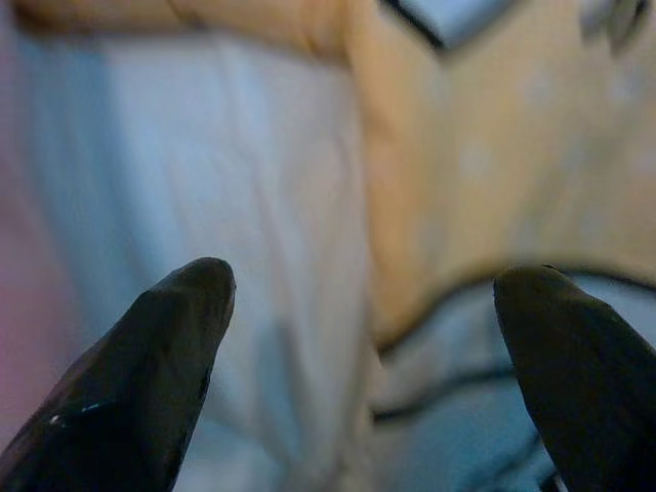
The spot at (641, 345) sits 0.068 meters from the camera.
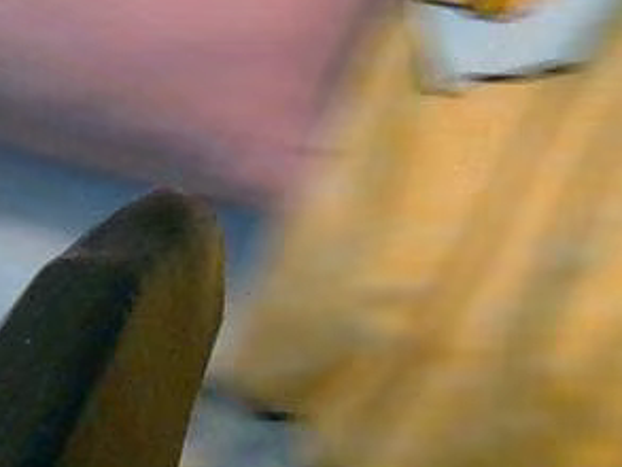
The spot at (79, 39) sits 0.328 meters from the camera.
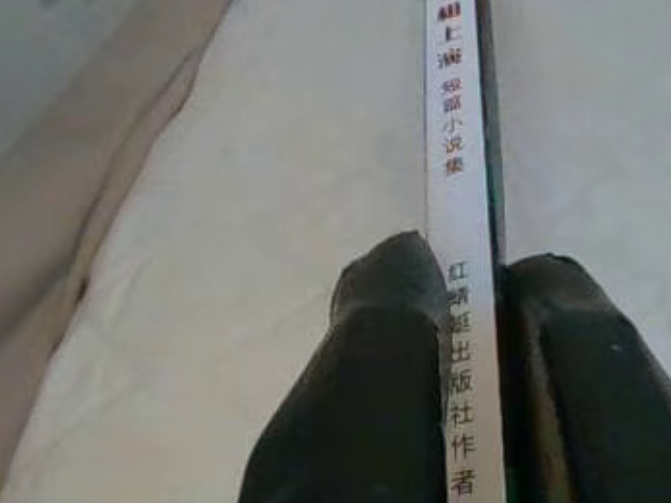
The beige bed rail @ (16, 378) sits 0.423 meters from the camera.
